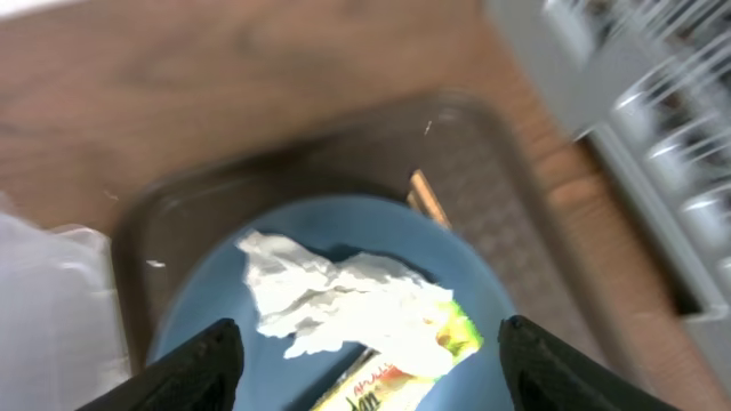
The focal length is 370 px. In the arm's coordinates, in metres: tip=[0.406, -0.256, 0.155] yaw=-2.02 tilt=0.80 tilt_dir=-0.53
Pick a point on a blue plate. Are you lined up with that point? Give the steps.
Blue plate: at (340, 226)
Going straight down, the gripper lands at: (347, 336)
Offset right in the image ≈ -0.007 m
Offset up in the image ≈ 0.067 m
Image right, in the arm's axes = (cos(yaw), sin(yaw)) = (cos(-2.02), sin(-2.02)) = (-0.434, -0.901)
Image up, in the arm's axes = (-sin(yaw), cos(yaw)) = (0.901, -0.434)
Move = offset right · image right + offset up · image up = -0.007 · (-0.434, -0.901) + 0.067 · (0.901, -0.434) = (0.063, -0.023) m
Goal = tip + move = (0.406, -0.256) + (0.063, -0.023) = (0.469, -0.279) m
Distance to move = √(0.063² + (-0.023)²) = 0.067 m
Lined up (within 0.02 m)? 0.067 ≥ 0.02, so no
